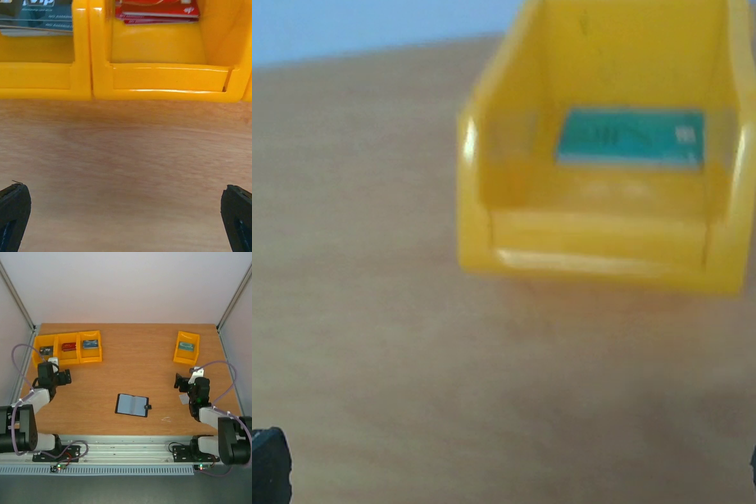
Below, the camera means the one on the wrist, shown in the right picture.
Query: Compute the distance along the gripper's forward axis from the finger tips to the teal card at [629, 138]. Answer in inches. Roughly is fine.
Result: 9in
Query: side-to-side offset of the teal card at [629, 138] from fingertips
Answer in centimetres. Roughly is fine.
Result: right 7cm
